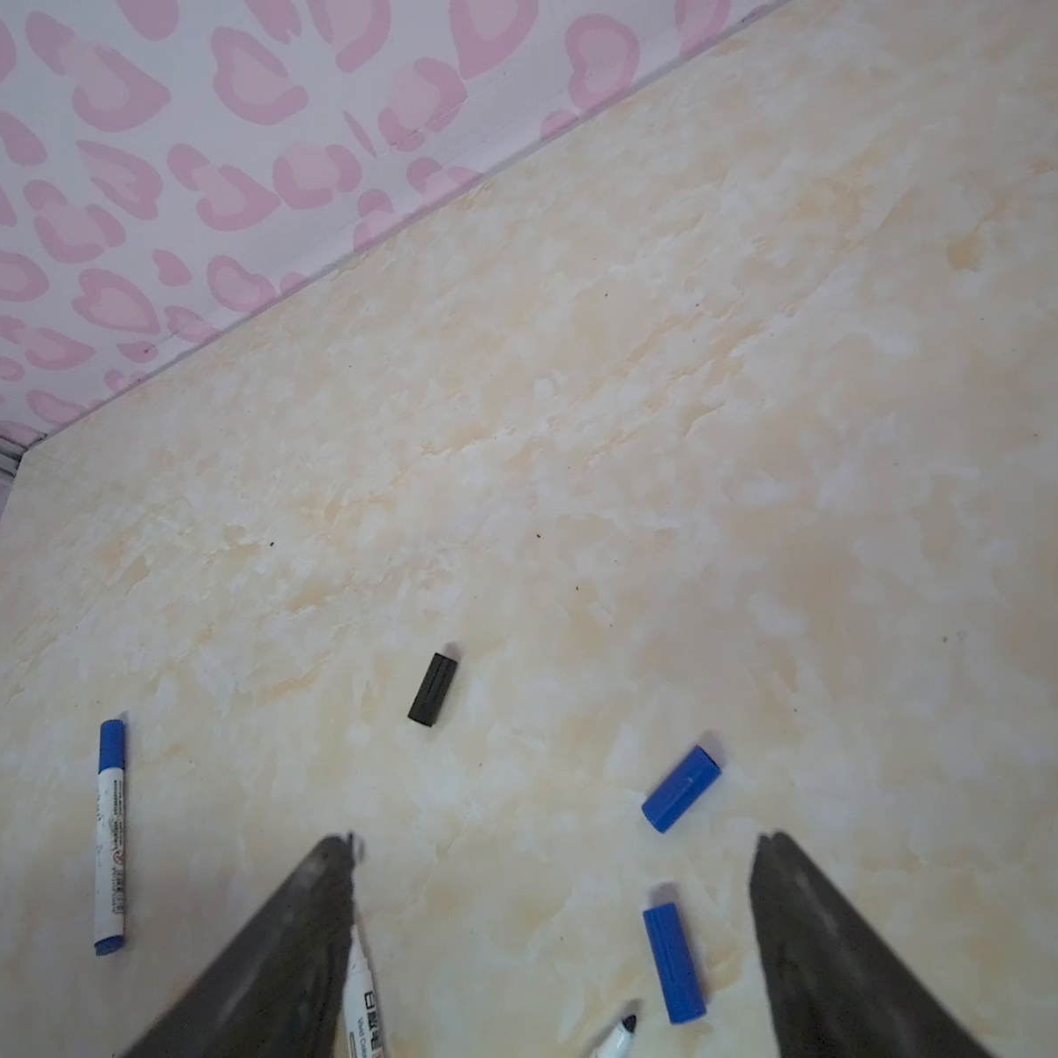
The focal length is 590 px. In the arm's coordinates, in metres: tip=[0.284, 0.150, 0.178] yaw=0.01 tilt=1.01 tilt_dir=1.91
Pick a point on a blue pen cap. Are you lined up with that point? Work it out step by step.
Blue pen cap: pixel (691, 777)
Where the gripper would land if lowered vertically: (740, 854)
Gap right in the picture ≈ -0.013 m
Gap up in the picture ≈ 0.026 m
Picture right, in the arm's axes = (cos(yaw), sin(yaw)) = (cos(0.01), sin(0.01)) = (1.000, 0.010)
Picture up, in the arm's axes = (-sin(yaw), cos(yaw)) = (-0.010, 1.000)
Move = gap right × picture right + gap up × picture up = -0.013 × (1.000, 0.010) + 0.026 × (-0.010, 1.000) = (-0.013, 0.026) m
New position = tip + move = (0.284, 0.150) + (-0.013, 0.026) = (0.271, 0.176) m
Distance to move = √((-0.013)² + 0.026²) = 0.029 m
Lined up (within 0.02 m)? 0.029 ≥ 0.02, so no
